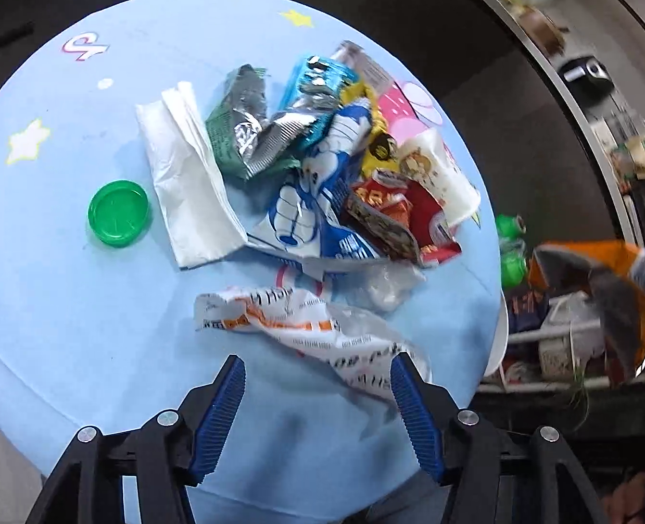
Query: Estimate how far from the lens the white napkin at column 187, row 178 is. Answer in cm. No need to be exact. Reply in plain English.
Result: Close to 14 centimetres.
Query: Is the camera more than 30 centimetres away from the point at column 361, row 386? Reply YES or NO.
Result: NO
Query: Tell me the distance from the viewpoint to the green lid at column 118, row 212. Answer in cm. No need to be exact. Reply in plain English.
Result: Looks like 13 centimetres.
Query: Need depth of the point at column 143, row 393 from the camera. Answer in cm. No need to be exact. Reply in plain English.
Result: The point at column 143, row 393 sits about 12 centimetres away.
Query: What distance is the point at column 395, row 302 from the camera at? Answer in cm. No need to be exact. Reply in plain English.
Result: 18 centimetres.
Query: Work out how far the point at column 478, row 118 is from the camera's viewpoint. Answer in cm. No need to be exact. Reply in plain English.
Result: The point at column 478, row 118 sits about 120 centimetres away.
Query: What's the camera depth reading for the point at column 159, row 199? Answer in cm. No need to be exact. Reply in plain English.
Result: Approximately 14 centimetres.
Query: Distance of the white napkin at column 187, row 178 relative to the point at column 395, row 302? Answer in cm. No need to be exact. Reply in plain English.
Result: Roughly 14 centimetres in a straight line.
